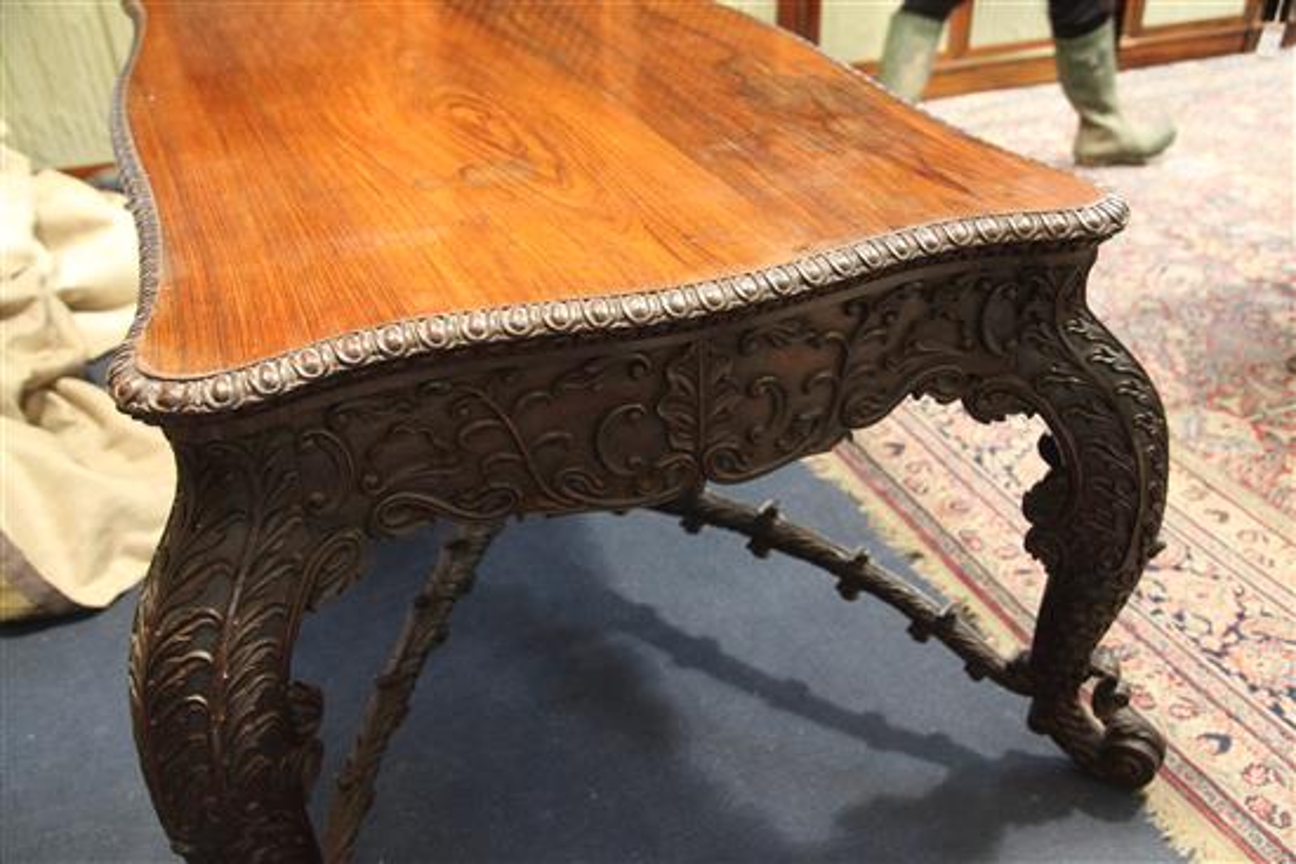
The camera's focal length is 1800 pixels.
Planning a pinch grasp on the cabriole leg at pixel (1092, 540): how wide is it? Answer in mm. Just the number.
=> 150
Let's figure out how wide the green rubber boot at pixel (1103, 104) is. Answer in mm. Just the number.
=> 90
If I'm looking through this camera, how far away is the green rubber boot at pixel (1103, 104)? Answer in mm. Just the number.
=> 4034
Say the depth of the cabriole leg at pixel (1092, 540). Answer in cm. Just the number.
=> 213.9
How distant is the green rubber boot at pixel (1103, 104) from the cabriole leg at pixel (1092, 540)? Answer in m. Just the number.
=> 2.140
